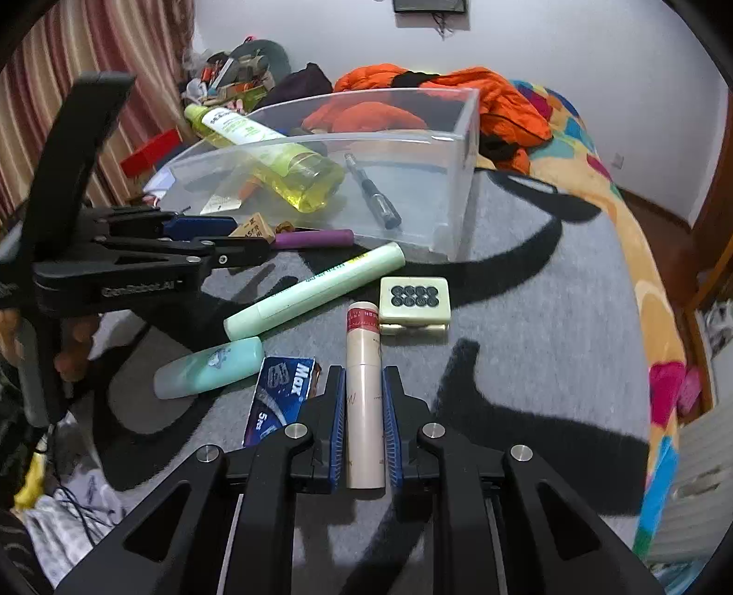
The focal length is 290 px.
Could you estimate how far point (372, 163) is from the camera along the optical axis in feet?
0.455

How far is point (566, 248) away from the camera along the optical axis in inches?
6.02

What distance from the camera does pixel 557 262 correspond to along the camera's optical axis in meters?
0.148

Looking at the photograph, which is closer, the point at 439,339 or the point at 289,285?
the point at 439,339

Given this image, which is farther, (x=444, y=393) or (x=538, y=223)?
(x=538, y=223)

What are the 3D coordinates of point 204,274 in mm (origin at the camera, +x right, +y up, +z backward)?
(-71, 10, -111)

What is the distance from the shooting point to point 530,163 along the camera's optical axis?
0.530 m

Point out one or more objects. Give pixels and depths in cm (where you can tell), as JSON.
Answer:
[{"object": "clear plastic bin", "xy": [457, 182]}, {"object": "yellow spray bottle", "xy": [276, 160], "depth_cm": 15.8}, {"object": "mint tube", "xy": [211, 365], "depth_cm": 12.7}, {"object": "blue Max box", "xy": [281, 391], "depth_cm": 11.9}, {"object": "pale green marker", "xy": [314, 291], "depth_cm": 14.7}, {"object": "black pen", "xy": [372, 192], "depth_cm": 15.5}]

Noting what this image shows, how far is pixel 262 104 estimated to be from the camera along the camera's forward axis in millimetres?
839

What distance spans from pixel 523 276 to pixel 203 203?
0.264 metres

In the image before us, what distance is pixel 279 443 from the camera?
7.0 centimetres

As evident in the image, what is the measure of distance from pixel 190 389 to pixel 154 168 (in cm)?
115.8

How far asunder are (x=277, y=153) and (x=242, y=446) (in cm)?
16.0

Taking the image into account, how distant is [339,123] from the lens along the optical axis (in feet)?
0.886

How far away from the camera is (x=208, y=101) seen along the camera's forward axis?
1.327 meters

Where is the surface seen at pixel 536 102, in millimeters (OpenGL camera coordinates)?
(542, 620, -630)

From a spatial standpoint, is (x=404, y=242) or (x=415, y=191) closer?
(x=415, y=191)

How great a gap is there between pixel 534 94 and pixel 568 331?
952 millimetres
